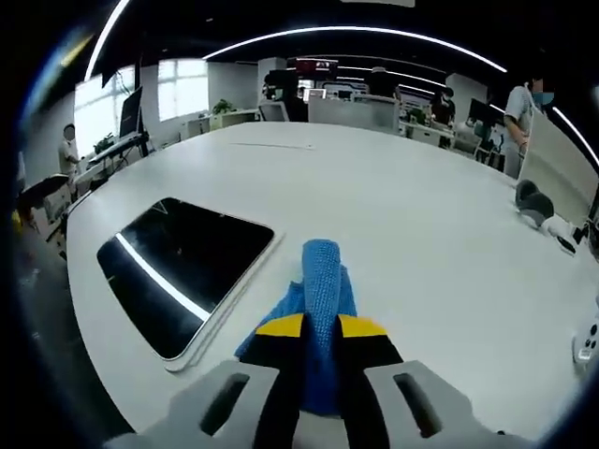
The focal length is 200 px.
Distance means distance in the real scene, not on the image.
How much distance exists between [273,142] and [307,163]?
0.781 feet

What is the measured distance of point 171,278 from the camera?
13.7 cm

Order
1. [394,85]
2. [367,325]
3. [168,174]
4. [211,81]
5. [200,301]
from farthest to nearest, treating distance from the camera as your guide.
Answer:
[211,81] > [394,85] > [168,174] > [200,301] > [367,325]

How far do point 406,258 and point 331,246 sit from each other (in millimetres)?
98

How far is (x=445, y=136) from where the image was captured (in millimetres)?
1970

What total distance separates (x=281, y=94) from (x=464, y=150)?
3531 millimetres

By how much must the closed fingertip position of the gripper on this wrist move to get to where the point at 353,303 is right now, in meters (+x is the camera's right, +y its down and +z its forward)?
(0.017, -0.004, -0.005)

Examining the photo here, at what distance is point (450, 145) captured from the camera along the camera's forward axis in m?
2.11

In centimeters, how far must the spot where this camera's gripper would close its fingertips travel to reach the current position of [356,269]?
4.9

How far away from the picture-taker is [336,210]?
244mm

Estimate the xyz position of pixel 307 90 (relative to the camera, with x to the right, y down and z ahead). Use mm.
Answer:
(-49, -2064, 2474)

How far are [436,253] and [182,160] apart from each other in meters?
0.62

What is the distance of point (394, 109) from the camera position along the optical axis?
54.23 inches

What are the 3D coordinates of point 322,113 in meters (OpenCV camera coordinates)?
(0.074, -0.711, 1.098)

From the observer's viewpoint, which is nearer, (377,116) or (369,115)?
(369,115)

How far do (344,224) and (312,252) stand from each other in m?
0.11

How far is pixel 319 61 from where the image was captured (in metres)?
2.14

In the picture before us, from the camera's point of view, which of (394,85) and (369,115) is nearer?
(369,115)

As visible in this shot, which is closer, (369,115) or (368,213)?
(368,213)

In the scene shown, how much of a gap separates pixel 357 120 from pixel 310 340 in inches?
51.35

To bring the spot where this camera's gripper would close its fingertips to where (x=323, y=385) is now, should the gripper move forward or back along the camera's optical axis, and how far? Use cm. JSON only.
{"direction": "back", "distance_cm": 5.5}

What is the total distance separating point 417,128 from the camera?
214.5 centimetres

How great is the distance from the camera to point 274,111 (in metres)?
1.79

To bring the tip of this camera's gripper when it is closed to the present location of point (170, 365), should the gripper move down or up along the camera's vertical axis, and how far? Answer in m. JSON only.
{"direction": "down", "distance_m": 0.035}

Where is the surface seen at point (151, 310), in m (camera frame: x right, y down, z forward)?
(-0.127, 0.067, 0.108)

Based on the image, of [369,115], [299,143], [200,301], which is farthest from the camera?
[369,115]

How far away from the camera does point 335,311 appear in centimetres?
9.8
